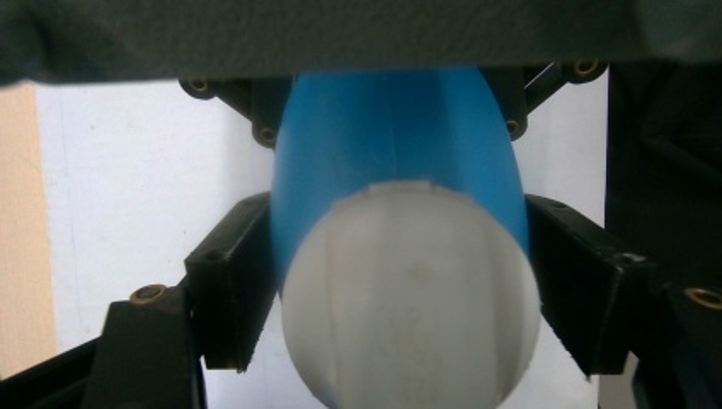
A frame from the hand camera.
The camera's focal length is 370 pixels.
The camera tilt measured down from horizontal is 84°.
